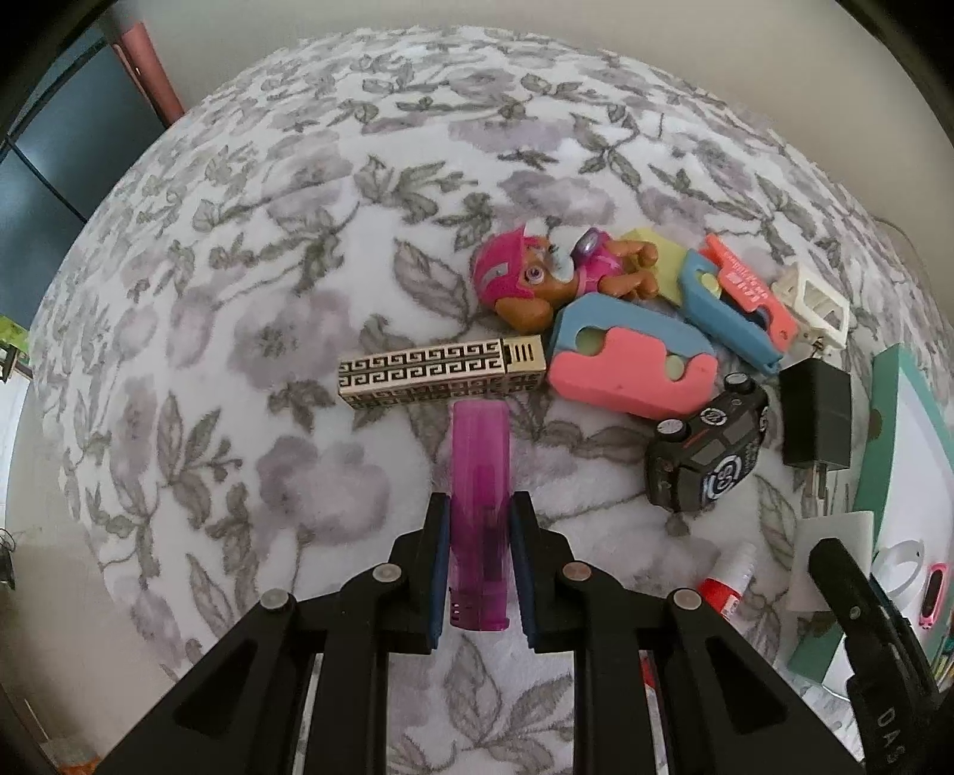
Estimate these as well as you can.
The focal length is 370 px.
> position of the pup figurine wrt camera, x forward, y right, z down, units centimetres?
(13.4, 2.4, -5.0)
